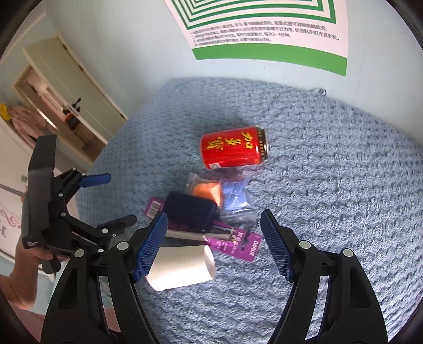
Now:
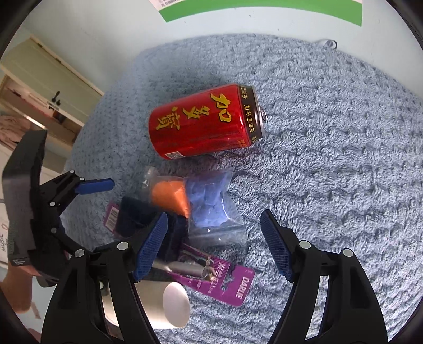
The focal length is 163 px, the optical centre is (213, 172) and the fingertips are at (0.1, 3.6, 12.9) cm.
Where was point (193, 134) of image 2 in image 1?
[229, 153]
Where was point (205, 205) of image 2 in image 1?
[233, 195]
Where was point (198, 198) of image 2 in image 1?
[229, 190]
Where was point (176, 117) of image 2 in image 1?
[220, 142]
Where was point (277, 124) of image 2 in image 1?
[276, 152]
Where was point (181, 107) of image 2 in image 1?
[224, 137]
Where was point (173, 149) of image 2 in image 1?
[216, 161]
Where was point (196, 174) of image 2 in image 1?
[227, 178]
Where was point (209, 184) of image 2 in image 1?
[236, 183]
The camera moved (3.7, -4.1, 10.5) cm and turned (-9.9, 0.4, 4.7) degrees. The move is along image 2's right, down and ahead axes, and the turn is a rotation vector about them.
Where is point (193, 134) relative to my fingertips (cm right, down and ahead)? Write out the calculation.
Same point in image 1: (229, 153)
Lens distortion: small
Without the rotation = (229, 153) rotated by (9.9, -0.4, -4.7) degrees = (226, 122)
Shift in x = 226 - 193 = 33 px
Pixels from centre = 226 - 213 = 13 px
Depth = (focal length × move right - pixels from centre × move ahead) / shift = (163 × 3.7 - 13 × 10.5) / 33 = (603.1 - 136.5) / 33 = 466.6 / 33 = 14.1 cm
Right of the camera ≈ -1.8 cm
Down from the camera ≈ -3.5 cm
Offset = (right, down, depth) - fingertips = (-1.8, -3.5, 14.1) - (0.1, 3.6, 12.9) = (-1.9, -7.1, 1.2) cm
If I closed now, would that point be between the fingertips? no
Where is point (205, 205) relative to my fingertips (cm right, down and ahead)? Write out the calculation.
Same point in image 1: (233, 195)
Lens distortion: small
Without the rotation = (233, 195) rotated by (9.9, -0.4, -4.7) degrees = (232, 165)
Shift in y = 165 - 205 = -40 px
Pixels from centre = 165 - 172 = -7 px
Depth = (focal length × move down - pixels from centre × move ahead) / shift = (163 × (-4.1) - (-7) × 10.5) / (-40) = (-668.3 - (-73.5)) / (-40) = -594.8 / (-40) = 14.9 cm
Right of the camera = (x - centre x) × depth / focal length = (205 - 213) × 14.9 / 163 = -0.7 cm
Down from the camera = (y - centre y) × depth / focal length = (205 - 172) × 14.9 / 163 = 3.0 cm
Offset = (right, down, depth) - fingertips = (-0.7, 3.0, 14.9) - (0.1, 3.6, 12.9) = (-0.8, -0.6, 2.0) cm
If I closed now, would that point be between the fingertips? no
